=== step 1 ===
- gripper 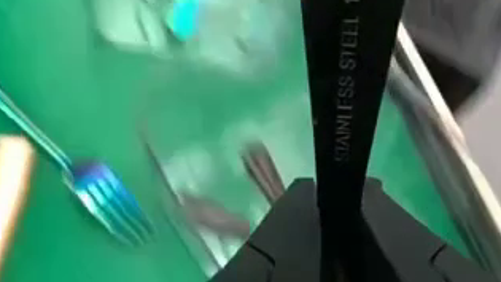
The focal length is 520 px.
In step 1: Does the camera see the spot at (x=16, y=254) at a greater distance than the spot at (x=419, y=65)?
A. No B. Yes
A
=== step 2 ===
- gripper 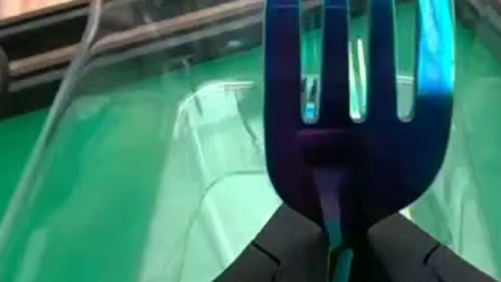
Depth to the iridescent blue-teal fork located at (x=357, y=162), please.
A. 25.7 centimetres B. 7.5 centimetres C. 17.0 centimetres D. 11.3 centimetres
B
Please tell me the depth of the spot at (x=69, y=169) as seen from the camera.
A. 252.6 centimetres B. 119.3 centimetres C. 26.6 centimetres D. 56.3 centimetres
C
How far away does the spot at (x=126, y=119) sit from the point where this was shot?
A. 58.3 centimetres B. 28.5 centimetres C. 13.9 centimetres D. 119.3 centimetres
B
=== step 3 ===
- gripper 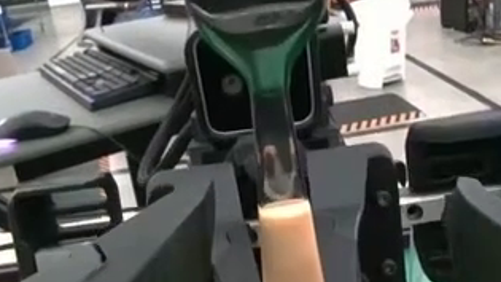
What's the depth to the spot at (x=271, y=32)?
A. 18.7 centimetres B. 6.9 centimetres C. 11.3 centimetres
C
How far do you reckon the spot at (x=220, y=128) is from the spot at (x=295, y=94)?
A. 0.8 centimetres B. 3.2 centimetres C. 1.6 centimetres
B
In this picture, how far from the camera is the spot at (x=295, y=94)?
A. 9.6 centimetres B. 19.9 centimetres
B
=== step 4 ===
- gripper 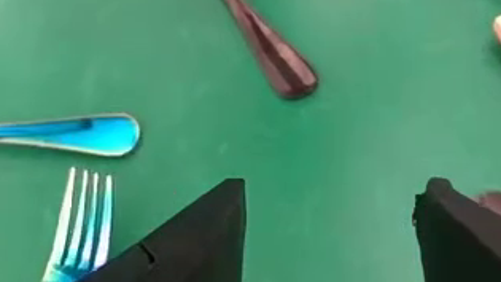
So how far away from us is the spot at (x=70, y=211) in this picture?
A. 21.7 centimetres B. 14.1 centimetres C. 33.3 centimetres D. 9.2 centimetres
A
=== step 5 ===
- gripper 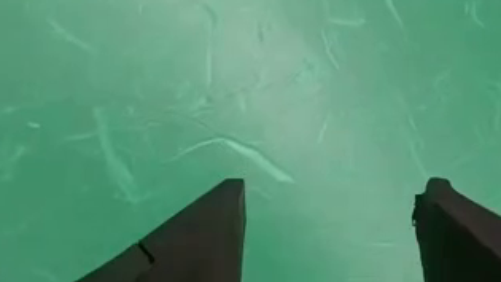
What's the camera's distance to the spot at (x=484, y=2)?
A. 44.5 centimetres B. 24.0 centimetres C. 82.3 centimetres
B
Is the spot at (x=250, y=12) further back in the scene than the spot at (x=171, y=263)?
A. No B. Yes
B
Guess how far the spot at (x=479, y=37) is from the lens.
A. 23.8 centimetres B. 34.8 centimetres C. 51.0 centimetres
A
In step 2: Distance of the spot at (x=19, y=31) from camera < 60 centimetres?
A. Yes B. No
A
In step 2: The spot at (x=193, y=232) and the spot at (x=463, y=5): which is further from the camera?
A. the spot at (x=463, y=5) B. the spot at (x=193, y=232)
A
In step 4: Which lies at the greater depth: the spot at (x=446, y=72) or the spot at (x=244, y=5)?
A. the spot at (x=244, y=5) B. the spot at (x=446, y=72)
A
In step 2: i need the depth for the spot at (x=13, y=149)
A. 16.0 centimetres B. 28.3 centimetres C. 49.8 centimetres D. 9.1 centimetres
B
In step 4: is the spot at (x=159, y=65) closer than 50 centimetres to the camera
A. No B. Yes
B
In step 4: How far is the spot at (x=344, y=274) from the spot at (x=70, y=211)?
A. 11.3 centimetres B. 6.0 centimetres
A
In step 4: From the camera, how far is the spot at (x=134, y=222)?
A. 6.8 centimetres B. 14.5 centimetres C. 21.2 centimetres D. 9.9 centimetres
C
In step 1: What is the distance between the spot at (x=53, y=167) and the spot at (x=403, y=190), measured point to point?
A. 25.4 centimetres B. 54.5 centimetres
A
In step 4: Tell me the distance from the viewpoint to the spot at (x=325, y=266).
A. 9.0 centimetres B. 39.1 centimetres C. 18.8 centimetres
C
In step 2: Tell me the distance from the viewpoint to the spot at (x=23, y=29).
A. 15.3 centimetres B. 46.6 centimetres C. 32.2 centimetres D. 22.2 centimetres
C
